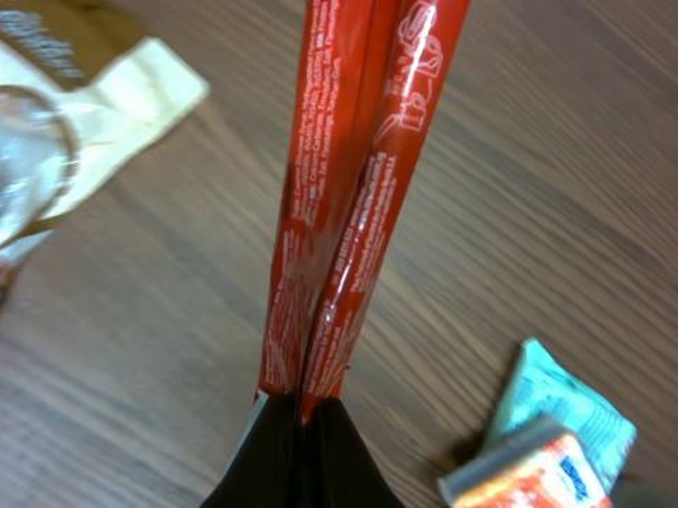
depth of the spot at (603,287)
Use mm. 301 mm.
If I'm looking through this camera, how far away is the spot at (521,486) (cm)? 24.1 cm.
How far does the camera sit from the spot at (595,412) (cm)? 26.4 cm.
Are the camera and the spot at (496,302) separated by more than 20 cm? Yes.
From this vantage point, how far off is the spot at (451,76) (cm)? 29.1 cm.
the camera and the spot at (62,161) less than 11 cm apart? No.
